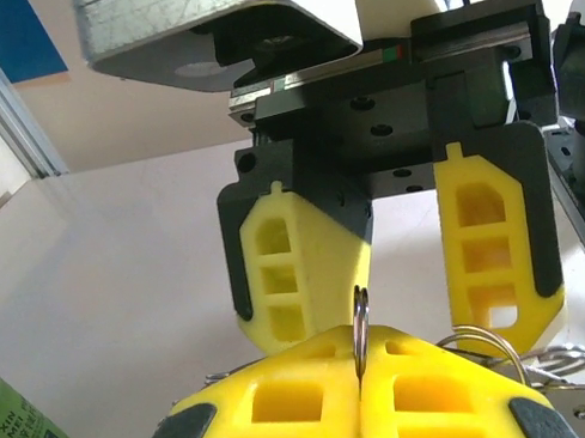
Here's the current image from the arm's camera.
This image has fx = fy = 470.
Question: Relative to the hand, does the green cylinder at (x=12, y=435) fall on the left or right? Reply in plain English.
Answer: Relative to the end effector, the green cylinder at (x=12, y=435) falls on the left.

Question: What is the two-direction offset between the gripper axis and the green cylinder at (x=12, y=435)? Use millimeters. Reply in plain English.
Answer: The sideways and vertical offset from the gripper's axis to the green cylinder at (x=12, y=435) is 201 millimeters left and 180 millimeters down.

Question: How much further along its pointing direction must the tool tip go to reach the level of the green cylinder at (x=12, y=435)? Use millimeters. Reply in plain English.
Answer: The approach depth from the fingertips to the green cylinder at (x=12, y=435) is about 108 millimeters.

